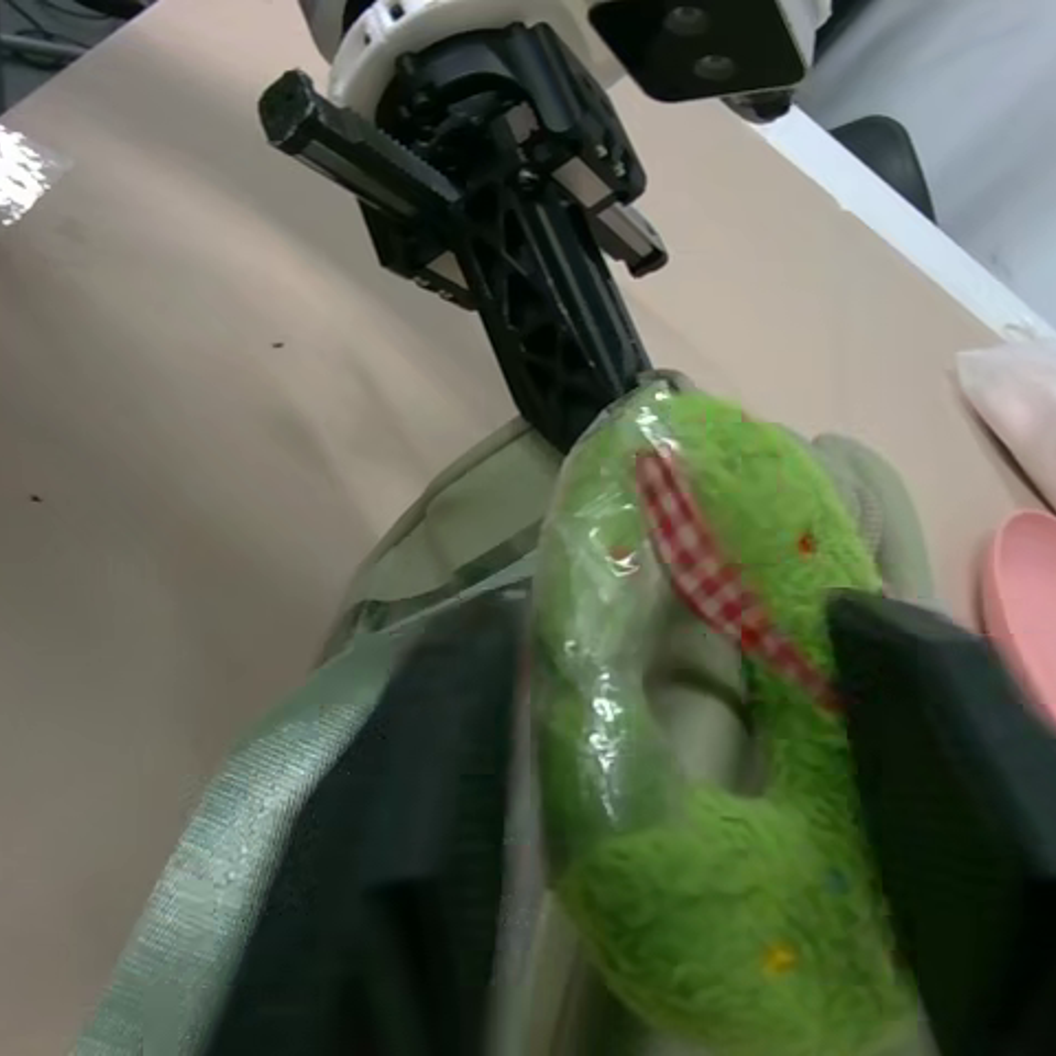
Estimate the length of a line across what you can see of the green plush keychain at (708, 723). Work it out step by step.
Physical size ≈ 3.3 cm
Edge pixels: (537, 737), (838, 714)
Size in the image = √((838 − 537)² + (737 − 714)²) = 302 px
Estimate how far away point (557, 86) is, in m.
0.17
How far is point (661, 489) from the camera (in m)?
0.10
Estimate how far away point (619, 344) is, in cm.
16.5
